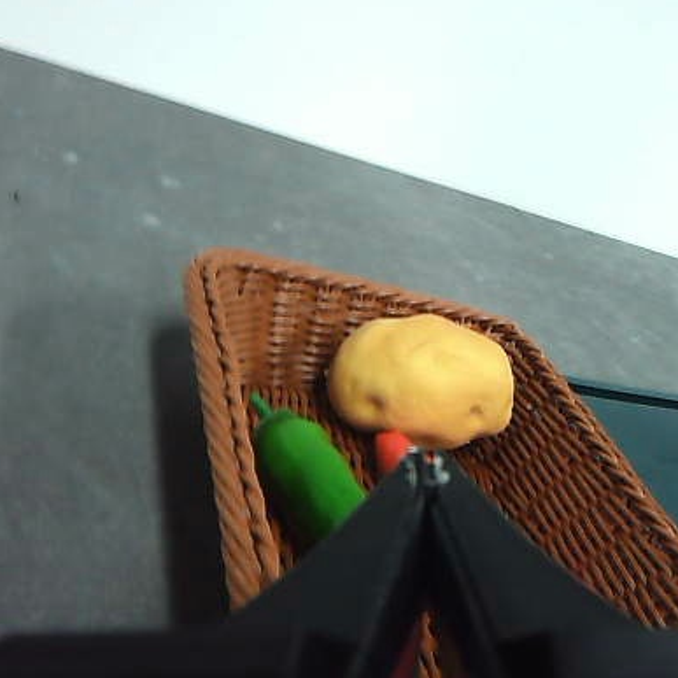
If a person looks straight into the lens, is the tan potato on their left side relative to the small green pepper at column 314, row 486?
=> yes
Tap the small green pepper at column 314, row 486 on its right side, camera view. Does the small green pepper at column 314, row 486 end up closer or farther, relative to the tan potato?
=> farther
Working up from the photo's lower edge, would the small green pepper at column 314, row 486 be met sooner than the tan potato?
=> yes
